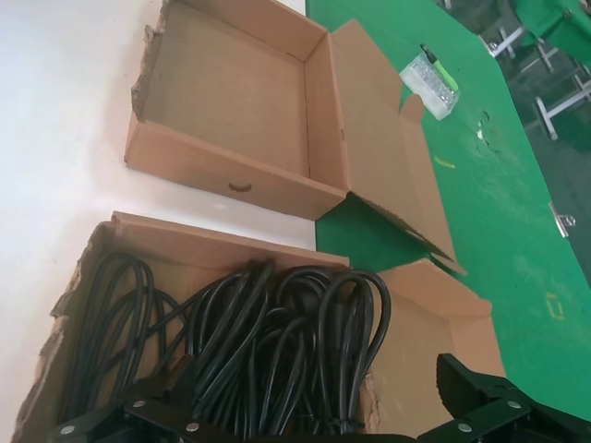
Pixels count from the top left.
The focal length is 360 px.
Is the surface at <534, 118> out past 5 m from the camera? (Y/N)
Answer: N
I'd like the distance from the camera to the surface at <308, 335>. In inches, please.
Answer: I'd say 9.5 in.
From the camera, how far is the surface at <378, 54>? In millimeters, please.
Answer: Around 483 mm.
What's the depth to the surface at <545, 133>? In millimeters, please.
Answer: 2838 mm, roughly.
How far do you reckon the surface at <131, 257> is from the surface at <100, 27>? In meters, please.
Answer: About 0.231 m.
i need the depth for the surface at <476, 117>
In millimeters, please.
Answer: I'd say 680 mm.
